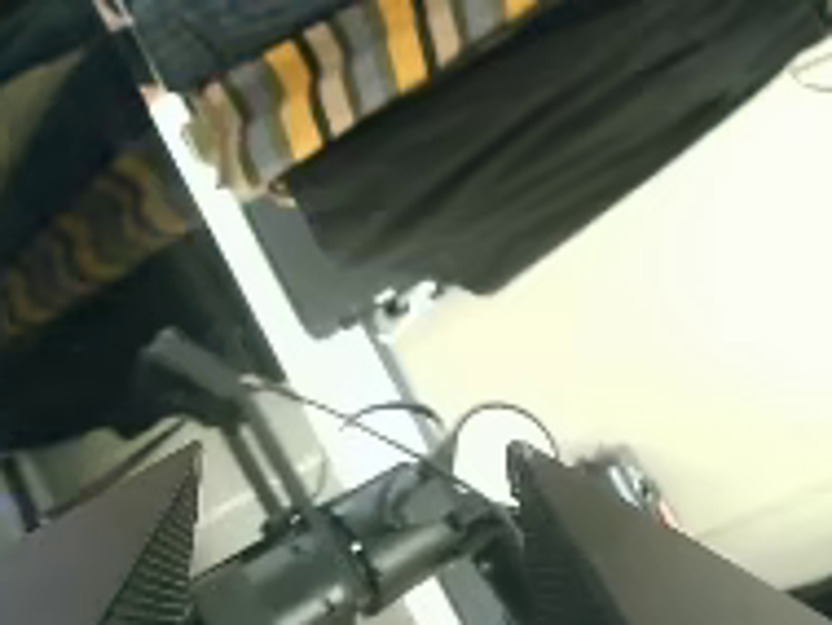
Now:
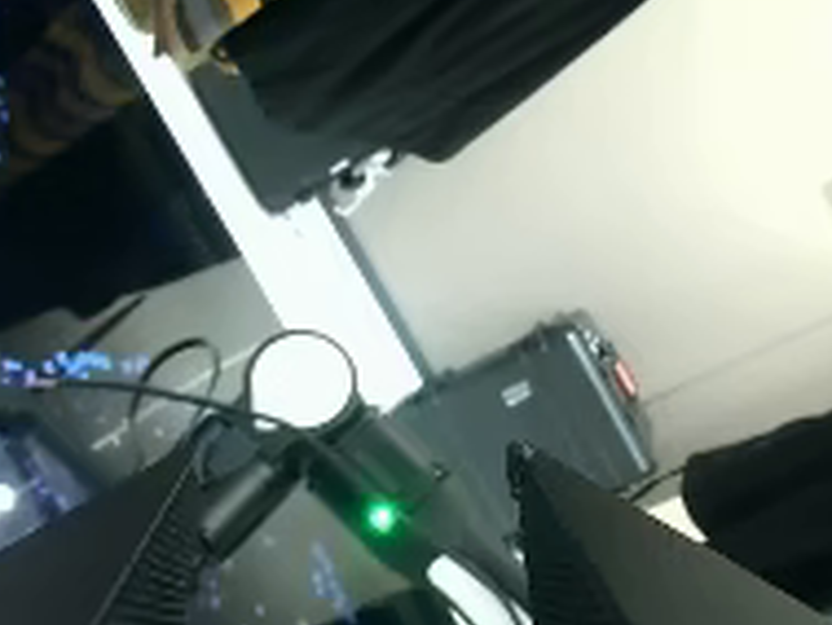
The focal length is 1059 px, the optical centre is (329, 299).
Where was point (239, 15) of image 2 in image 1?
[300, 152]
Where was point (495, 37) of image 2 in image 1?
[545, 179]
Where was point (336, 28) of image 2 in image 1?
[392, 167]
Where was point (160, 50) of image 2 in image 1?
[221, 183]
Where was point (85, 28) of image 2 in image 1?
[153, 161]
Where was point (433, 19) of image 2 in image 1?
[486, 161]
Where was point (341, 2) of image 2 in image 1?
[398, 143]
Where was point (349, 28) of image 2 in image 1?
[405, 167]
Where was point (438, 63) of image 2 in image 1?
[488, 202]
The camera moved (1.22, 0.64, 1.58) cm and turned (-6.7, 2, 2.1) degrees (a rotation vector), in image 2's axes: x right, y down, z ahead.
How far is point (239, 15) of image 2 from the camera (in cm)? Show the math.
Same point in image 1: (300, 152)
Lens distortion: small
Corrected for the turn = (300, 152) rotated by (6.7, -2, -2.1) degrees = (254, 25)
Disparity in x = 254 - 239 = 15 px
Pixels from centre = 254 - 329 = -75 px
Depth = (focal length · move right - pixels from centre · move ahead) / disparity = (1059 · 1.22 - (-75) · 1.58) / 15 = (1291.98 - (-118.5)) / 15 = 1410.48 / 15 = 94.0 cm
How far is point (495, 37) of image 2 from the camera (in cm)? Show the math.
Same point in image 1: (545, 179)
Lens distortion: small
Corrected for the turn = (545, 179) rotated by (6.7, -2, -2.1) degrees = (504, 45)
Disparity in x = 504 - 495 = 9 px, too small to triangulate
Depth by eye ≈ 114.1 cm
